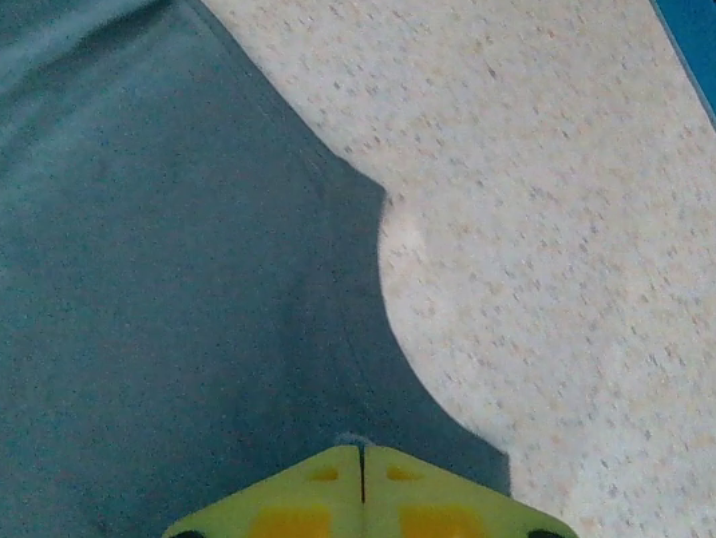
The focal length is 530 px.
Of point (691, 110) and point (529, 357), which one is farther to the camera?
point (691, 110)

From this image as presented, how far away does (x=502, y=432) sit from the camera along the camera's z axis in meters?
0.273

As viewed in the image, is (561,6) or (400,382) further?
(561,6)

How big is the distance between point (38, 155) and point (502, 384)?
285mm

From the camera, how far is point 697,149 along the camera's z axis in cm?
30.7

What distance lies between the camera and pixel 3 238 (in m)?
0.282

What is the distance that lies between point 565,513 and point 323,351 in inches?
5.94

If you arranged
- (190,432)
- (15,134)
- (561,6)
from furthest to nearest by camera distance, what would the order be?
(561,6)
(15,134)
(190,432)

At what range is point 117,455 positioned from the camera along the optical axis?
0.263 m

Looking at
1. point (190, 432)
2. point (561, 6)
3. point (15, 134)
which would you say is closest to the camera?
point (190, 432)

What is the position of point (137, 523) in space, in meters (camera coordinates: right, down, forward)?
(-0.110, 0.127, 0.256)

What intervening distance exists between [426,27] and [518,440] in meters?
0.243

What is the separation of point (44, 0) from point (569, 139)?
0.317 meters

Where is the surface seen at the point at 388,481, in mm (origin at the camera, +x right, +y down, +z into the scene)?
(5, 31, 76)

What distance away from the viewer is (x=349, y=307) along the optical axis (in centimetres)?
28.2

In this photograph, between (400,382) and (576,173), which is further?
(576,173)

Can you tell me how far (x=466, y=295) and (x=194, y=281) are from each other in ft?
0.482

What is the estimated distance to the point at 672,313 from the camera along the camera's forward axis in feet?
0.945

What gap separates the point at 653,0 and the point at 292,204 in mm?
259

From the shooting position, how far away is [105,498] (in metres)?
0.258

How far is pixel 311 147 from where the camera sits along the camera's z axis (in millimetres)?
298

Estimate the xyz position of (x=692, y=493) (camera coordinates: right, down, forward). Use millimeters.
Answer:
(176, 118, 270)

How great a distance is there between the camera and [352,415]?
271mm
